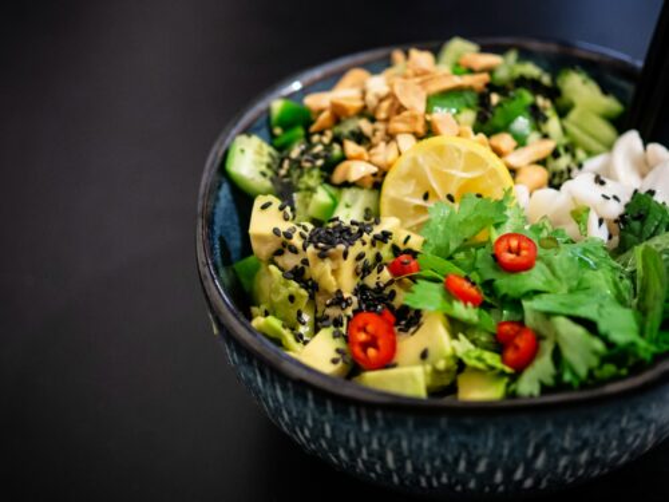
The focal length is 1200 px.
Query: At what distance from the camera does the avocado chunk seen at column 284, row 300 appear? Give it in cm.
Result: The depth is 42.0cm.
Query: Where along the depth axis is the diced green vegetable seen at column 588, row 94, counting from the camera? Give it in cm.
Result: Approximately 51.0cm.
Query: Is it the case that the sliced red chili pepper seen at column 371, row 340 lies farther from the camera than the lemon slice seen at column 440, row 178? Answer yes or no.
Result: no
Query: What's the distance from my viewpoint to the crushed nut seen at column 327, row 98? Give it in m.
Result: The camera is 0.493m from the crushed nut seen at column 327, row 98.
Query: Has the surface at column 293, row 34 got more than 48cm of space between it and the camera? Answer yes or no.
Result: yes
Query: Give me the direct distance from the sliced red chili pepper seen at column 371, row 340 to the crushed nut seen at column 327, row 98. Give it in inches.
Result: ~5.6in
